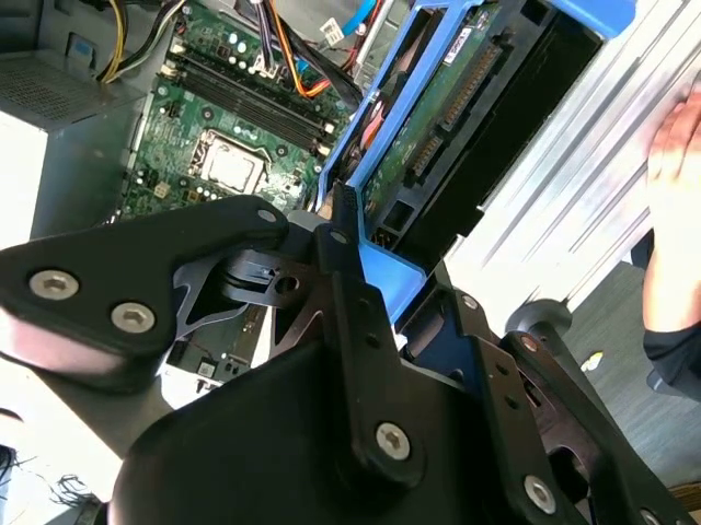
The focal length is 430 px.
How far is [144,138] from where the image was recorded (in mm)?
413

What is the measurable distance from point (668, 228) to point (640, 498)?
0.47 meters

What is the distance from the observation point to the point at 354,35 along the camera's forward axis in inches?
13.13

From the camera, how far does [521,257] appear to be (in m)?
0.49

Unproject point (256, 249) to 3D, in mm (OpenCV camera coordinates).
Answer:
(-21, -2, 101)

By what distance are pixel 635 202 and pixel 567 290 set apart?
4.75 inches

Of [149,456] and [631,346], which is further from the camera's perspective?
[631,346]

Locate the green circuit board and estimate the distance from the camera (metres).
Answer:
[439, 120], 0.121 metres

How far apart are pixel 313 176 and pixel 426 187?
1.023ft

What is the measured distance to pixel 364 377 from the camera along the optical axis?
2.85 inches

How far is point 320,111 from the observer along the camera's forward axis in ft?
1.29

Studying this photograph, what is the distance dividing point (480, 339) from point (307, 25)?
36.3 centimetres

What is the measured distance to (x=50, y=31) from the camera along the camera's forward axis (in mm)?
376

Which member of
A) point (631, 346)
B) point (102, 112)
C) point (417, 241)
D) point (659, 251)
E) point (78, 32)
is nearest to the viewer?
point (417, 241)

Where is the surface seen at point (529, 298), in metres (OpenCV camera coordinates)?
(0.216, 0.046, 0.518)

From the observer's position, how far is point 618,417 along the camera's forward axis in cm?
182.4

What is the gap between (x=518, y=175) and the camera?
0.45 m

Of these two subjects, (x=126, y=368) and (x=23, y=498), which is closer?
(x=126, y=368)
